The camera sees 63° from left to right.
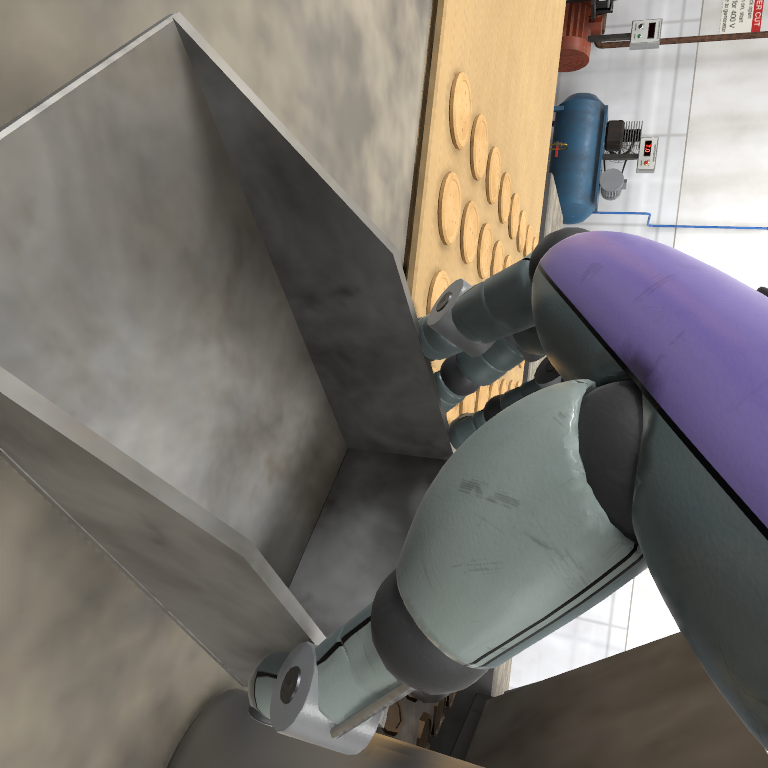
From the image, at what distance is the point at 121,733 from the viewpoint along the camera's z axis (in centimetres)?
19.4

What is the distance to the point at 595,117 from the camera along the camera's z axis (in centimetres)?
515.4

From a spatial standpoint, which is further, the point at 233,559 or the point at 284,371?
the point at 284,371

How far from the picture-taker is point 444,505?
0.300 feet

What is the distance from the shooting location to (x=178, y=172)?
0.447 feet

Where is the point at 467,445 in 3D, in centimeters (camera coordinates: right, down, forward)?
(1.3, 0.9, 9.3)

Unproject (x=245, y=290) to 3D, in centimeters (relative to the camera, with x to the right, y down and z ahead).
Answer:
(-3.7, -2.5, 16.4)

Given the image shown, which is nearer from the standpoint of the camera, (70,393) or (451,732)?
(70,393)

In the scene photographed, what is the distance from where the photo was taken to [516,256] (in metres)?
0.82

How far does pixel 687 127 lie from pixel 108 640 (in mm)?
6367

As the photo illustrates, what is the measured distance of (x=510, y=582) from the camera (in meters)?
0.09

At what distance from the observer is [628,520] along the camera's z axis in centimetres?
7.9

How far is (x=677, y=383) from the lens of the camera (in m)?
0.07

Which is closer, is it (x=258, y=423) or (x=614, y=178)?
(x=258, y=423)

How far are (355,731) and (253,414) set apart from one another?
8.4 cm

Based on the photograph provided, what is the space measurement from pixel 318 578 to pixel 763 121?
21.062ft

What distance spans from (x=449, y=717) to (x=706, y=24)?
628.0 centimetres

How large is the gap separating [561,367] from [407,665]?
5.5 centimetres

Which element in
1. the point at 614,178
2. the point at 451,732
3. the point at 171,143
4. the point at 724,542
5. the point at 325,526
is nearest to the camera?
the point at 724,542

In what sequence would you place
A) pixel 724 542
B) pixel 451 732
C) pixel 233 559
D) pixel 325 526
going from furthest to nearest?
pixel 451 732 > pixel 325 526 > pixel 233 559 > pixel 724 542

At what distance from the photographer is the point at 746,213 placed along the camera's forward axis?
5.28 meters

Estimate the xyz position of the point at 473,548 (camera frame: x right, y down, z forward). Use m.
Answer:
(0.013, 0.023, 0.087)

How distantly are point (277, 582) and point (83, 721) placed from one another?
0.361 ft
